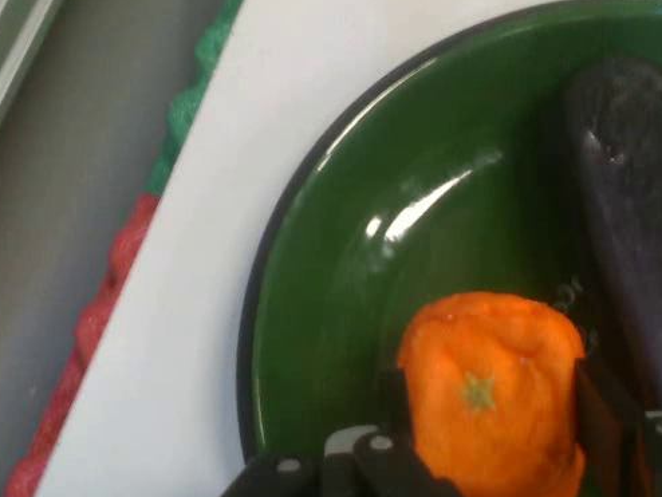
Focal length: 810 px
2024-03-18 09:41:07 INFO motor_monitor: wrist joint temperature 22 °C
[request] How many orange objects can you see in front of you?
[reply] You can see one orange object.
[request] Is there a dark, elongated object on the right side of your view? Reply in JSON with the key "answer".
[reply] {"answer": "yes"}
[request] depth of the green plate at (345, 272)
Report lengths in cm.
[reply] 25.3 centimetres.
[request] Can you tell how far the surface at (487, 201) is from the camera (cm)?
[reply] 26.1 centimetres.
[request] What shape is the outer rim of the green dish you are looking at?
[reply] The rim of the green dish is round.
[request] Is the surface at (307, 145) at less than 20 centimetres from the camera? (yes/no)
[reply] No.
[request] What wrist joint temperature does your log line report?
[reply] 22 °C
[request] What's the distance to the orange fruit at (493, 413) from the camera position (cm)?
[reply] 18.5 centimetres.
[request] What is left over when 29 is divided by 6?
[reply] The remainder is 5.
